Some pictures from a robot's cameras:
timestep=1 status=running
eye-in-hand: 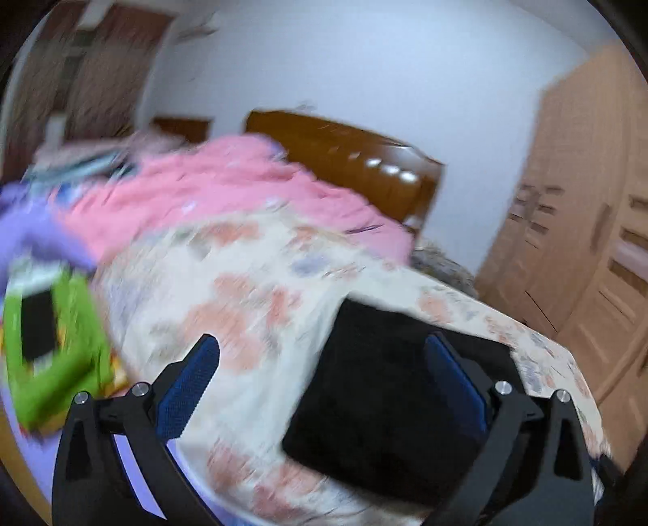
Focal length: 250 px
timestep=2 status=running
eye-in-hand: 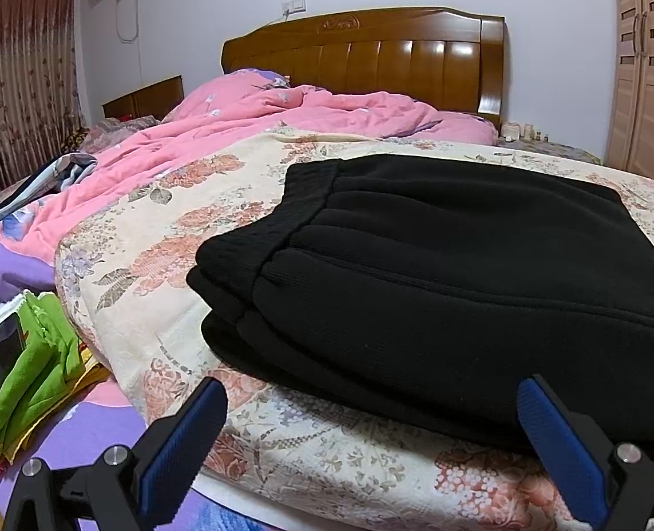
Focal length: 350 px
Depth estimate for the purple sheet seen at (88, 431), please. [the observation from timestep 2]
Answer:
10.4 inches.
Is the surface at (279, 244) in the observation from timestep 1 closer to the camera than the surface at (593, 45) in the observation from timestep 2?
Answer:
Yes.
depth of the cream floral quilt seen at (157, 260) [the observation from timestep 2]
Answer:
12.7 inches.
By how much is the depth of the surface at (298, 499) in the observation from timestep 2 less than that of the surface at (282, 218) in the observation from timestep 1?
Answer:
18.1 inches.
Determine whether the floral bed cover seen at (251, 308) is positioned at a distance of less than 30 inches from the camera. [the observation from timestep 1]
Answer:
Yes.
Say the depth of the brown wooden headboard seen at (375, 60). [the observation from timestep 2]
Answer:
65.3 inches.
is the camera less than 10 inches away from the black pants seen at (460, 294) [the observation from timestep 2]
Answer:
Yes.
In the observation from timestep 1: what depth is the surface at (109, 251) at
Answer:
10.1 inches.
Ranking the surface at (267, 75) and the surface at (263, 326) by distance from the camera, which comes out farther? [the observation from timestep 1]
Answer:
The surface at (267, 75).
